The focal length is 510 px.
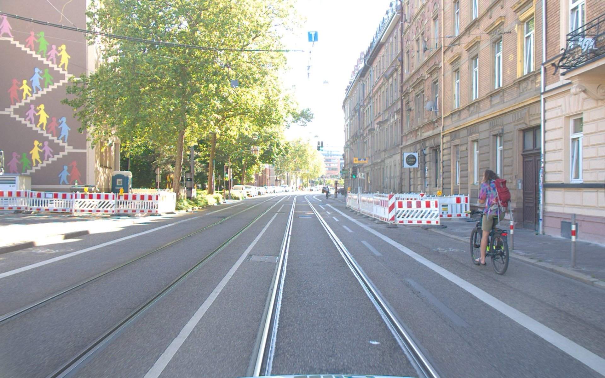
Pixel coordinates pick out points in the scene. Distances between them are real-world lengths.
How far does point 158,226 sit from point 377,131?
34090 millimetres

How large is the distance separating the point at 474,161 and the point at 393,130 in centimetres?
1865

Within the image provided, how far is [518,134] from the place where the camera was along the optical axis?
18.2 metres

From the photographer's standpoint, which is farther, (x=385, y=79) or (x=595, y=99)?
(x=385, y=79)

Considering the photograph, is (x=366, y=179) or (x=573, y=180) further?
(x=366, y=179)

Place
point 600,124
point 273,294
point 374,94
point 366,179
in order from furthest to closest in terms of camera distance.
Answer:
point 366,179 > point 374,94 > point 600,124 > point 273,294

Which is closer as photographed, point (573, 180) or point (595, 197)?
point (595, 197)

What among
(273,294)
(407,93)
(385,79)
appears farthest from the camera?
(385,79)

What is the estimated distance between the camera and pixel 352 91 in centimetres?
7232

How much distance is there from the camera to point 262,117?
40877 millimetres

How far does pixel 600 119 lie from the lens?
1316 centimetres

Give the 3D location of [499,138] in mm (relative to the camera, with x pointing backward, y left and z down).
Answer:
(-20446, -7722, -1828)

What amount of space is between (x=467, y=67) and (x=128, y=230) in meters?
16.3

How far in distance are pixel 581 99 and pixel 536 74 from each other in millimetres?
2928

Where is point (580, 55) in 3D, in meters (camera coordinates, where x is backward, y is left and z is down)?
(-14.13, -7.58, -3.46)

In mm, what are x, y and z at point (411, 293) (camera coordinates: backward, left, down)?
(-7237, -1484, 1451)

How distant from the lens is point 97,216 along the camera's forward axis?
78.5 feet

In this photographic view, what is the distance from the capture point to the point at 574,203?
14468mm

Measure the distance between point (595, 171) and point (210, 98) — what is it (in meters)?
18.7

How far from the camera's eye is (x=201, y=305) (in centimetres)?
648

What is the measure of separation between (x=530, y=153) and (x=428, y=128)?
13.1m

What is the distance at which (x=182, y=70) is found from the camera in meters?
30.3

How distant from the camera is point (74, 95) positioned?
3137 centimetres
